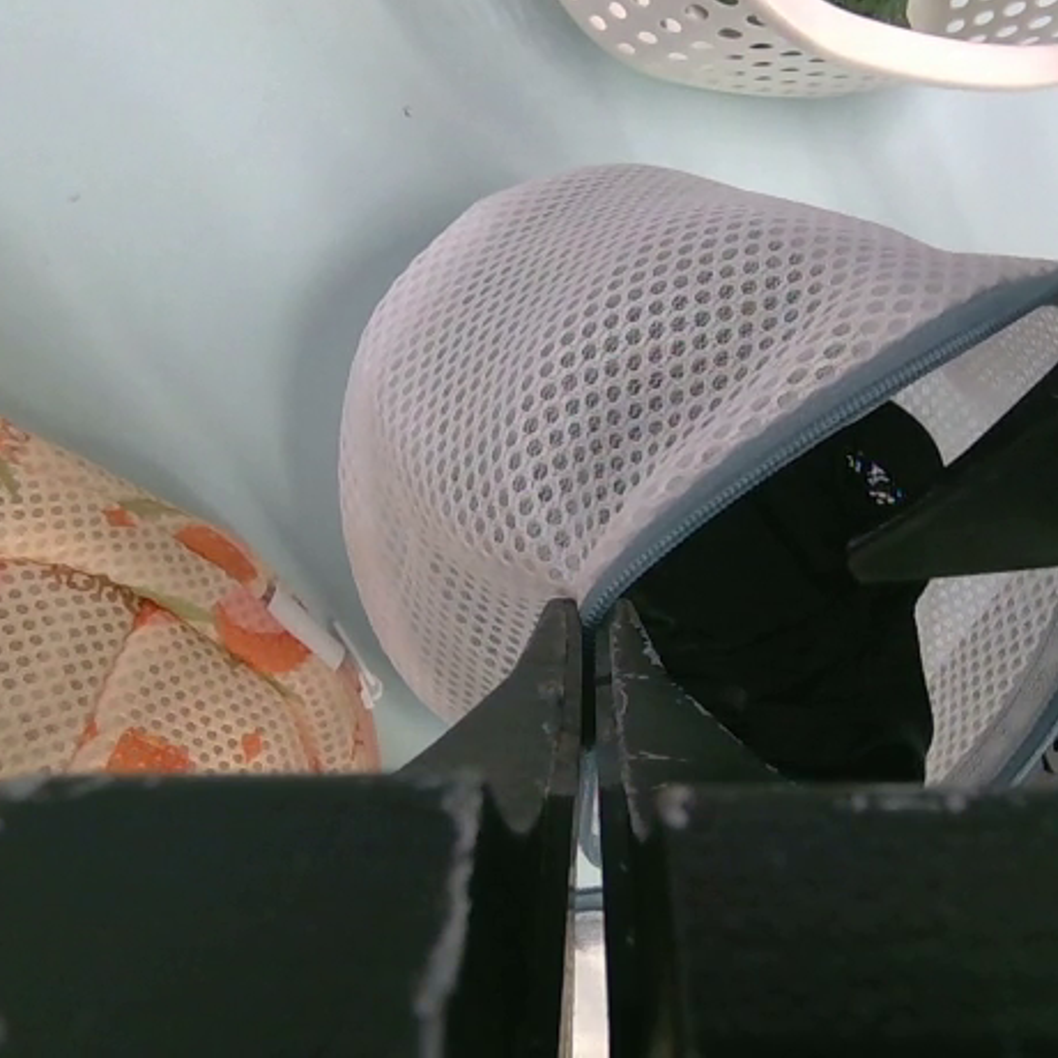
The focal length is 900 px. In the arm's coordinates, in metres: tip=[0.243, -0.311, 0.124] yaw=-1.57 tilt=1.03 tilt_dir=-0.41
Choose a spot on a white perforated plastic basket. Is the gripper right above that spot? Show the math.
White perforated plastic basket: at (709, 21)
Going straight down, the gripper lands at: (506, 607)
Gap right in the picture ≈ 0.074 m
Gap up in the picture ≈ 0.152 m
Picture right, in the arm's axes = (cos(yaw), sin(yaw)) = (cos(-1.57), sin(-1.57)) = (0.001, -1.000)
Picture up, in the arm's axes = (-sin(yaw), cos(yaw)) = (1.000, 0.001)
Move = gap right × picture right + gap up × picture up = 0.074 × (0.001, -1.000) + 0.152 × (1.000, 0.001) = (0.152, -0.074) m
Target = tip + move = (0.243, -0.311) + (0.152, -0.074) = (0.395, -0.385) m
Length of the move = √(0.152² + (-0.074)²) = 0.169 m
Lined up (within 0.02 m)? 0.169 ≥ 0.02, so no
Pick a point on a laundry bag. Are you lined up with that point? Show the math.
Laundry bag: at (58, 626)
Going straight down, the gripper lands at: (506, 607)
Gap right in the picture ≈ -0.073 m
Gap up in the picture ≈ -0.003 m
Picture right, in the arm's axes = (cos(yaw), sin(yaw)) = (cos(-1.57), sin(-1.57)) = (0.001, -1.000)
Picture up, in the arm's axes = (-sin(yaw), cos(yaw)) = (1.000, 0.001)
Move = gap right × picture right + gap up × picture up = -0.073 × (0.001, -1.000) + (-0.003) × (1.000, 0.001) = (-0.003, 0.073) m
Target = tip + move = (0.243, -0.311) + (-0.003, 0.073) = (0.240, -0.238) m
Length of the move = √((-0.003)² + 0.073²) = 0.073 m
Lined up (within 0.02 m)? 0.073 ≥ 0.02, so no
